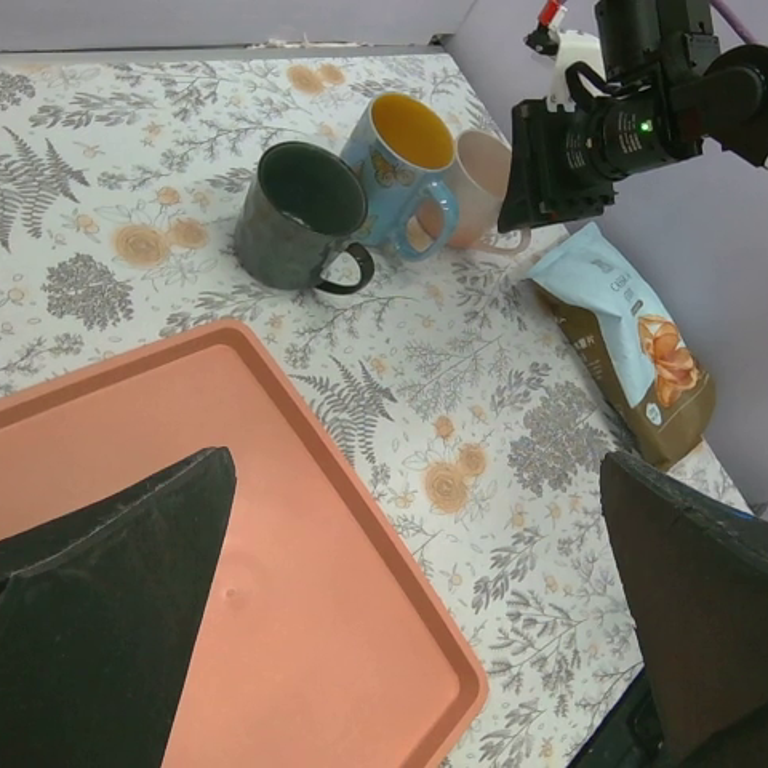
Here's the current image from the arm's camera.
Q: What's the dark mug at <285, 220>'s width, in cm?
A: 9.2 centimetres.
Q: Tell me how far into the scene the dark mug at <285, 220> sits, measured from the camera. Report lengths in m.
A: 0.457 metres.
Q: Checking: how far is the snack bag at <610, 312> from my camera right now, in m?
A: 0.653 metres.
